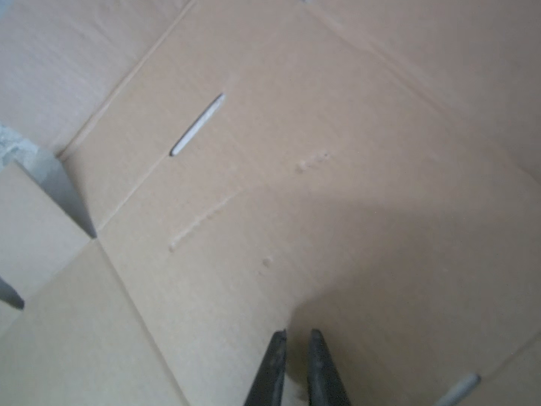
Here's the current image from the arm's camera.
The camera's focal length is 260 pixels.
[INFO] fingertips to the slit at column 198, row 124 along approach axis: 0.07 m.
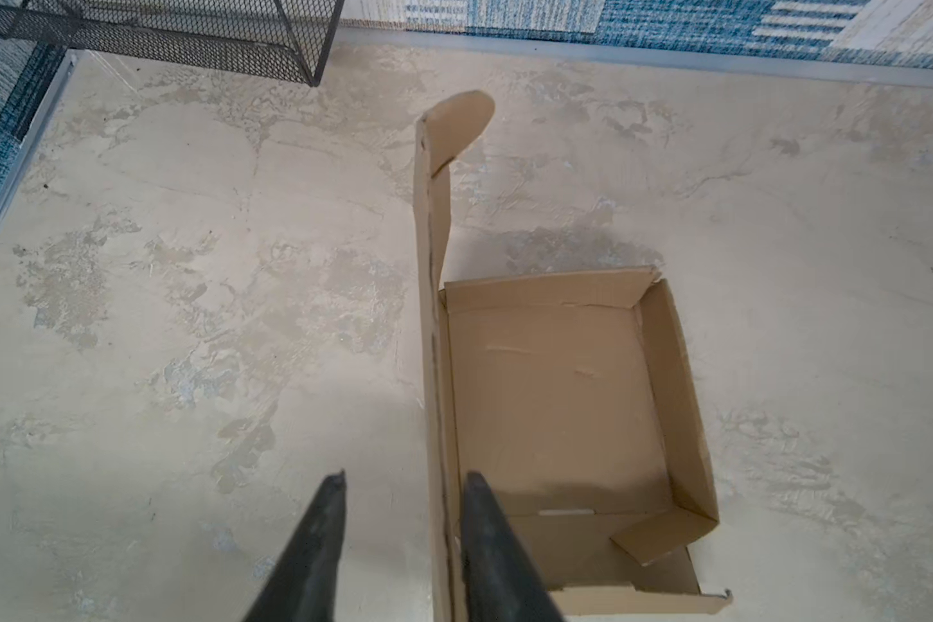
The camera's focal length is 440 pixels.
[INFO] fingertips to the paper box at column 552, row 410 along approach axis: 0.19 m.
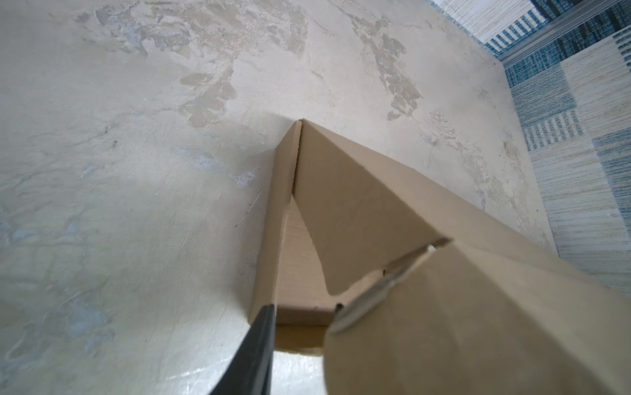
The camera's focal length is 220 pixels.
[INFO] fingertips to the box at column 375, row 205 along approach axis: 0.02 m.
